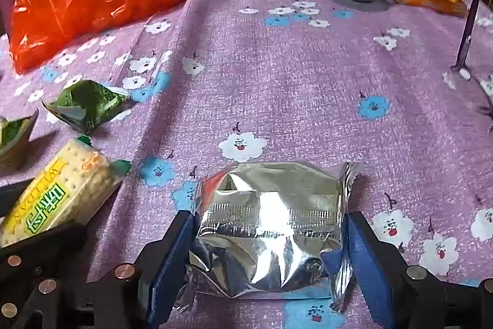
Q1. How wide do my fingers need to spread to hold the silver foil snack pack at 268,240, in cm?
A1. 5.6

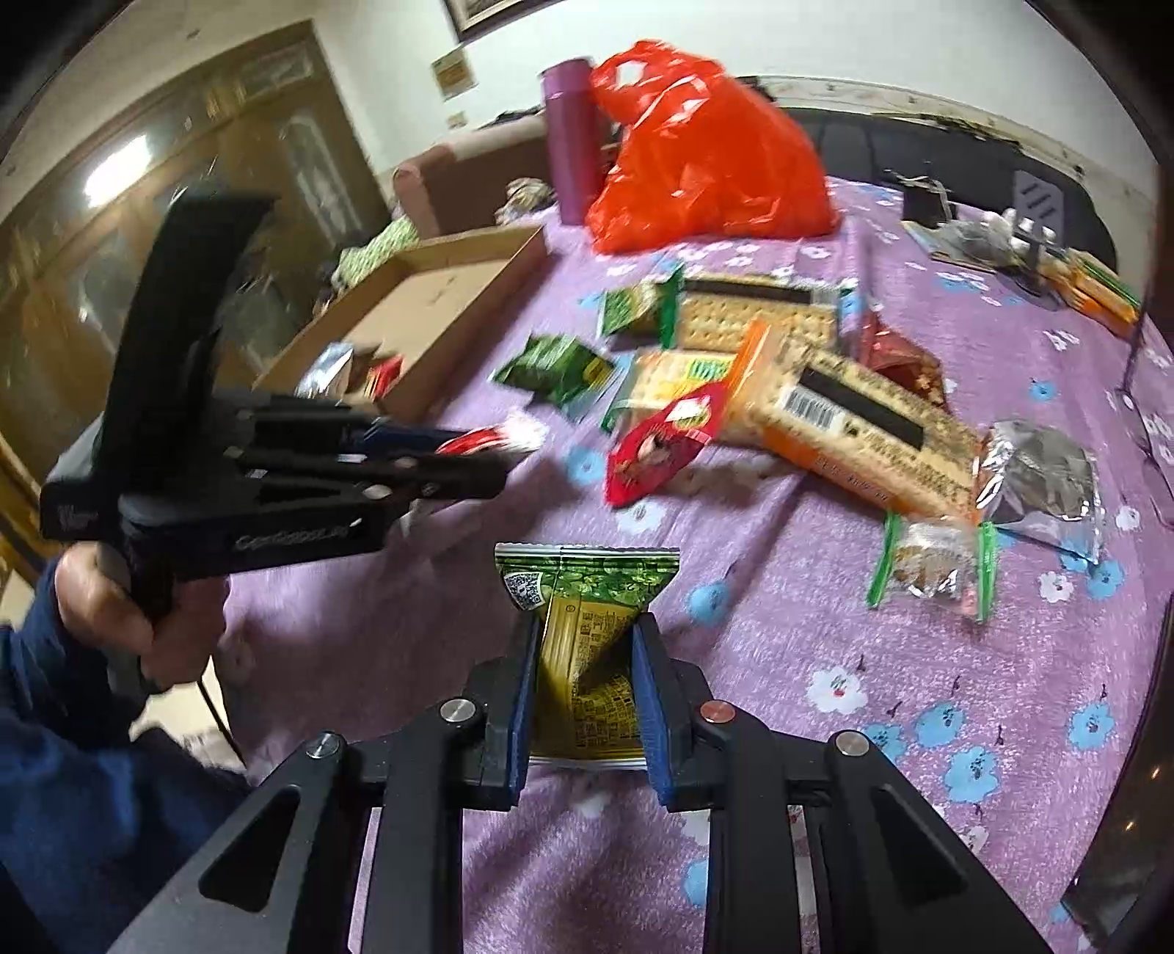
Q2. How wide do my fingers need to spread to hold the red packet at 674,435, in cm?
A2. 2.4

